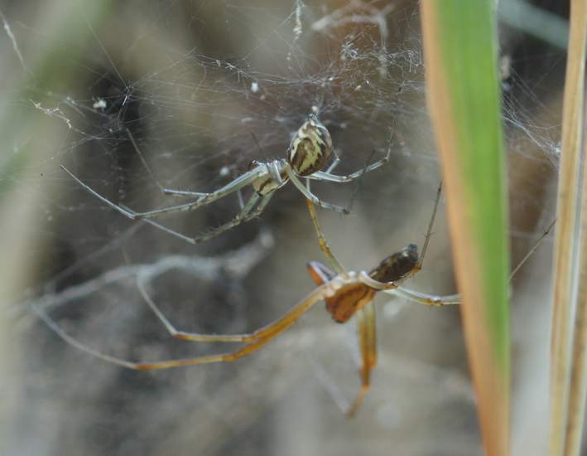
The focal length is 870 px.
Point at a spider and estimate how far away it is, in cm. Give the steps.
Position in the image: (326, 290)
Edge pixels: (78, 348), (546, 236)
Span in pixels = sqrt((546 - 78)^2 + (348 - 236)^2) = 481 px
True span: about 2.7 cm
Depth = focal length * true span / span in pixels = 870 * 2.7 / 481 = 4.9 cm
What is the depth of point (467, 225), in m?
0.030
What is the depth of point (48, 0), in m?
0.044
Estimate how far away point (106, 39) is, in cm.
4.5
